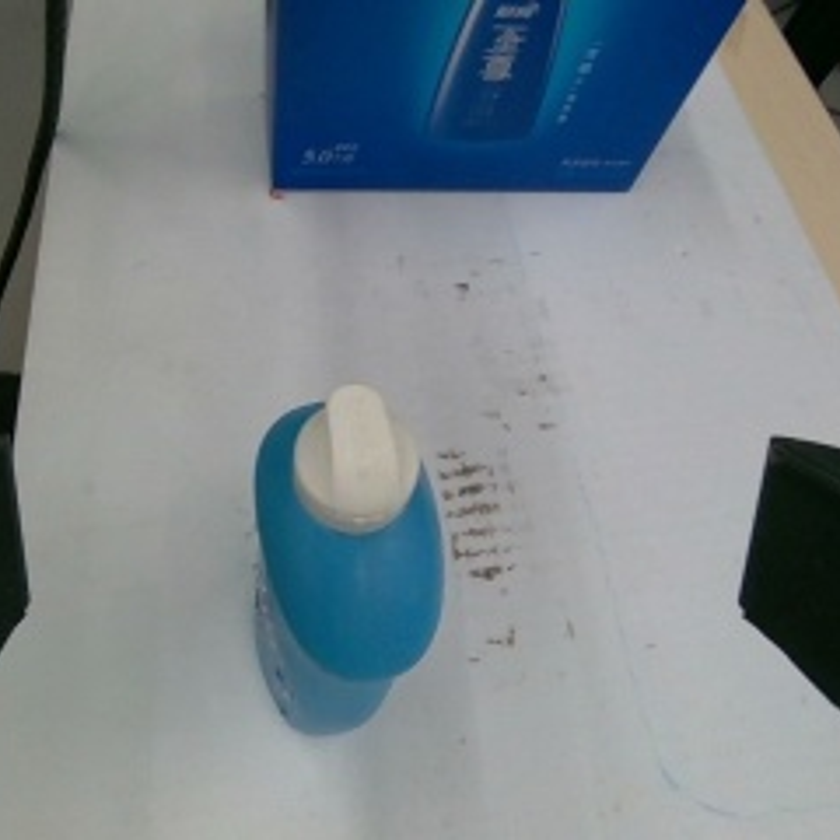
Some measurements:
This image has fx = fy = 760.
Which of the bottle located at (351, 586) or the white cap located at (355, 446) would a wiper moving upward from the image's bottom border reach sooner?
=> the bottle
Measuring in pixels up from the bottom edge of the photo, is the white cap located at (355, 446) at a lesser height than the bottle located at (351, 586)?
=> no
